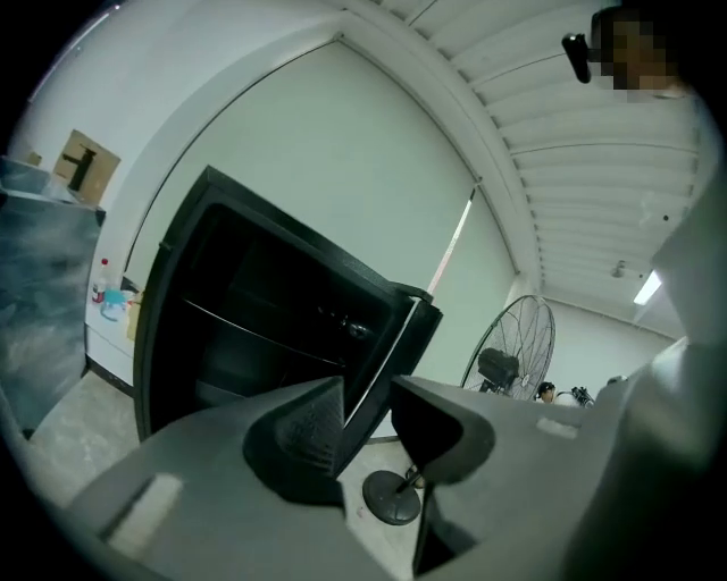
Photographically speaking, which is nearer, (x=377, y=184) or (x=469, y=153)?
(x=377, y=184)

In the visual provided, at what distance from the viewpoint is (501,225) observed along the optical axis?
160.4 cm

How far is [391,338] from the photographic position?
27.6 centimetres

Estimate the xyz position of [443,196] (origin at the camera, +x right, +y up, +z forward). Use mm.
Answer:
(592, 705, 1131)

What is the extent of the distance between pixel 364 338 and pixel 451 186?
1427 millimetres

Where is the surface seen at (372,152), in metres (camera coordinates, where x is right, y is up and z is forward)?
(0.041, 0.794, 0.830)

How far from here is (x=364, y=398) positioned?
265 mm

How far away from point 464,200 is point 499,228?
79.0cm

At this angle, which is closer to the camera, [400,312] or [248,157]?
[400,312]

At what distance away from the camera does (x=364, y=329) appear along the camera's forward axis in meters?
0.31

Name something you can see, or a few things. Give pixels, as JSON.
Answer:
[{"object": "shelf", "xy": [260, 333]}]

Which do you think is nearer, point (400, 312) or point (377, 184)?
point (400, 312)

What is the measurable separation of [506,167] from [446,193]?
2.502ft

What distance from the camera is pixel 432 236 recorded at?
1.15m

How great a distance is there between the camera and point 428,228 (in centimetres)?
111.7

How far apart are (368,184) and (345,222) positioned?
268mm

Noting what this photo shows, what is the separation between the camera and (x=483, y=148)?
1.04m

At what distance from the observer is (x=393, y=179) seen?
0.93 m
